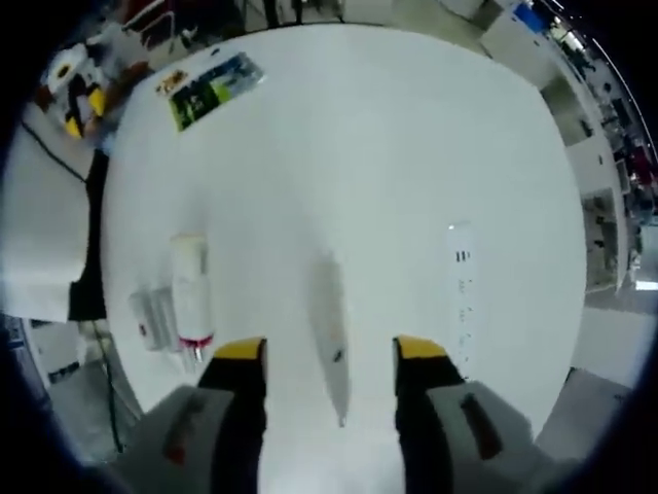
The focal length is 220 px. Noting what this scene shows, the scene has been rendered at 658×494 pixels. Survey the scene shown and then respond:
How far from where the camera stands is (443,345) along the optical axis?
0.24m

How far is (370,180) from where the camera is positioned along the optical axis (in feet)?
0.81

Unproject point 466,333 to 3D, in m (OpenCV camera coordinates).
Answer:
(0.194, 0.128, 0.244)

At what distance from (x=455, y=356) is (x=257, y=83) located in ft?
1.64

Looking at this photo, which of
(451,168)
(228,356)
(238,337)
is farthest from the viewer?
(451,168)

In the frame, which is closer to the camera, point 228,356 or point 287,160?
point 228,356

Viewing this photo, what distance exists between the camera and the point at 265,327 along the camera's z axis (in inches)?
9.10

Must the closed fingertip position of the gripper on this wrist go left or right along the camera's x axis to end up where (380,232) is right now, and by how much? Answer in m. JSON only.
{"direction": "right", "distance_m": 0.047}

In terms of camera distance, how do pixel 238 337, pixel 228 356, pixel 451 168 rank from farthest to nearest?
pixel 451 168 > pixel 238 337 > pixel 228 356

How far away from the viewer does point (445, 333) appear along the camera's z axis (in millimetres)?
242

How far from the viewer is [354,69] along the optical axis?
0.839ft

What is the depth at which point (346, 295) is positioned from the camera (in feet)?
0.78

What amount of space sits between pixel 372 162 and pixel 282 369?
280mm

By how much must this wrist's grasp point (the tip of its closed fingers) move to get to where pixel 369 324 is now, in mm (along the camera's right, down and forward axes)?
(35, 39, 110)

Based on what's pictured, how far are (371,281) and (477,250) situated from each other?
0.532 feet

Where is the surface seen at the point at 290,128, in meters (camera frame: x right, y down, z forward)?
(-0.051, -0.149, 0.245)

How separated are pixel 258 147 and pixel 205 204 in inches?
3.86

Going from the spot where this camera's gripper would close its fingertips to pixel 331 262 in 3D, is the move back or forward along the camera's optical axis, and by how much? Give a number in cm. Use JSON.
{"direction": "forward", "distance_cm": 11.2}

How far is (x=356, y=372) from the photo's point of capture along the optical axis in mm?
234

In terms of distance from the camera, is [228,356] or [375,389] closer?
[228,356]

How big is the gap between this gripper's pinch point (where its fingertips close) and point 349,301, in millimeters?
111

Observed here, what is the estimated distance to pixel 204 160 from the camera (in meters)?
0.24

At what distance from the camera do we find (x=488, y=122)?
26.6cm

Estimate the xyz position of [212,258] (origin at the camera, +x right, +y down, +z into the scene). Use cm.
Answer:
(-14.2, 1.7, 23.2)

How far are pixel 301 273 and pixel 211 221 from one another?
12.8 cm

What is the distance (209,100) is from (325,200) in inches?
9.95
